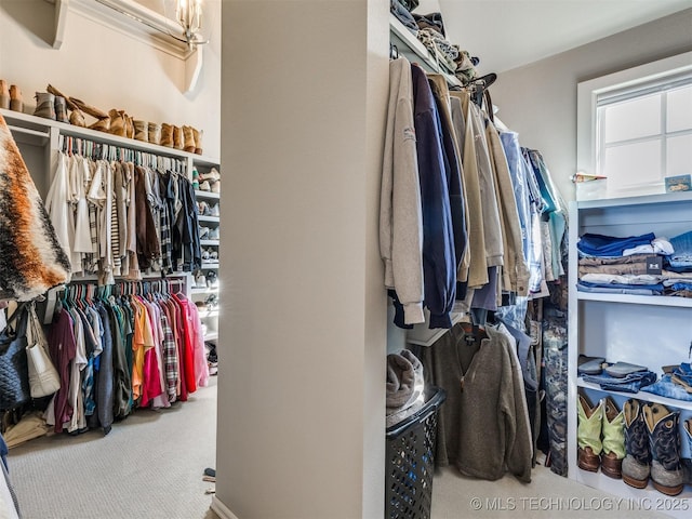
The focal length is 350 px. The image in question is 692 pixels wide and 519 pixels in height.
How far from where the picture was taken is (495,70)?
8.75 feet

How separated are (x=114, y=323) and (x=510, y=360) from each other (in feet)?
8.33

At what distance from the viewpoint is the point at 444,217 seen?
1012mm

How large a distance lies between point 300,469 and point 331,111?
1.17 meters

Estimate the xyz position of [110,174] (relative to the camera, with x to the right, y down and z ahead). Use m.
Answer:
(-1.63, -0.59, 2.43)

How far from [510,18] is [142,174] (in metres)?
2.65

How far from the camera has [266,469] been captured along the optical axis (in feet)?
4.27

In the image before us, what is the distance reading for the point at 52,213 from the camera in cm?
217

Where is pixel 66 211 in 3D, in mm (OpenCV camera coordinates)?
(-1766, -304, 2213)

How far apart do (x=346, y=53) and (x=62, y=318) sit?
93.5 inches

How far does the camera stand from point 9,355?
2.01 metres

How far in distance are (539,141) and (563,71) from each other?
459mm

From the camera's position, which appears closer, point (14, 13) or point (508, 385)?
point (508, 385)

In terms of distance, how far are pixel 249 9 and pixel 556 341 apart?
7.73 feet

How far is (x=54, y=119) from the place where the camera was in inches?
89.8

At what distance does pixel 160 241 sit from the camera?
2613mm

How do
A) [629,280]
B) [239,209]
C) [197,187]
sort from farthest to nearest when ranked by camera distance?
1. [197,187]
2. [629,280]
3. [239,209]

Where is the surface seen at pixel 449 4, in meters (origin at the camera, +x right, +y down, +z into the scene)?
(0.60, -1.48, 2.04)

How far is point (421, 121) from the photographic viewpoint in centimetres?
106

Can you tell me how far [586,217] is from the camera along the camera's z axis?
2217 millimetres

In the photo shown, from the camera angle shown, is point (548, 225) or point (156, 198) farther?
point (156, 198)

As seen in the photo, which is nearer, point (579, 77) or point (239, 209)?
point (239, 209)

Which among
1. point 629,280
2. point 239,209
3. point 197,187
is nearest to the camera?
point 239,209
